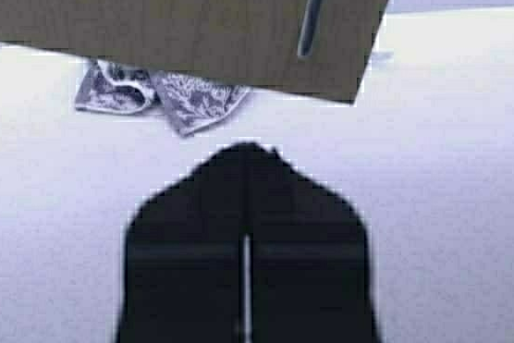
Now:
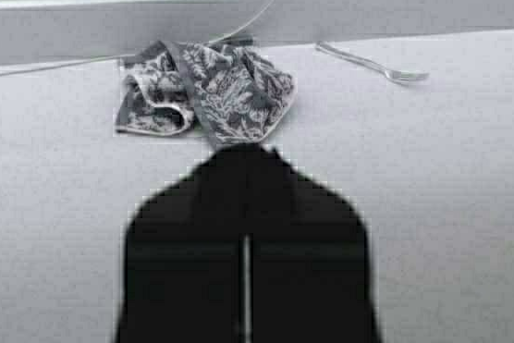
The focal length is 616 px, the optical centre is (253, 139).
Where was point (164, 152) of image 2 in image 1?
[124, 130]
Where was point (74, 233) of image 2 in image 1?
[31, 212]
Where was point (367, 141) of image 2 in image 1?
[330, 120]
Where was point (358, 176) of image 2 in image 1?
[319, 154]
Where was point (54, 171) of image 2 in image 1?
[11, 150]
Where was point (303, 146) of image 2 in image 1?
[265, 124]
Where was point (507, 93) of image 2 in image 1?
[470, 72]
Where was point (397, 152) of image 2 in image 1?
[360, 130]
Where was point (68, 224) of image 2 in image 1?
[26, 203]
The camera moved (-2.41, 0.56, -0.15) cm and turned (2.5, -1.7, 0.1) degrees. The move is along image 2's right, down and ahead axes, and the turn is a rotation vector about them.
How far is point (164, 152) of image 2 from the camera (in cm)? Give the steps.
In image 1: (124, 130)
Lens distortion: small
Corrected for the turn = (124, 130) rotated by (-2.5, 1.7, -0.1) degrees = (143, 157)
Shift in x = 143 - 164 = -21 px
Pixels from centre = 143 - 253 = -110 px
Depth = (focal length × move right - pixels from centre × move ahead) / shift = (616 × (-2.41) - (-110) × (-0.15)) / (-21) = (-1484.56 - 16.5) / (-21) = -1501.06 / (-21) = 71.5 cm
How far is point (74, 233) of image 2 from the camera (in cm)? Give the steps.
In image 1: (31, 212)
Lens distortion: small
Corrected for the turn = (31, 212) rotated by (-2.5, 1.7, -0.1) degrees = (50, 239)
Shift in x = 50 - 74 = -24 px
Pixels from centre = 50 - 253 = -203 px
Depth = (focal length × move right - pixels from centre × move ahead) / shift = (616 × (-2.41) - (-203) × (-0.15)) / (-24) = (-1484.56 - 30.45) / (-24) = -1515.01 / (-24) = 63.1 cm
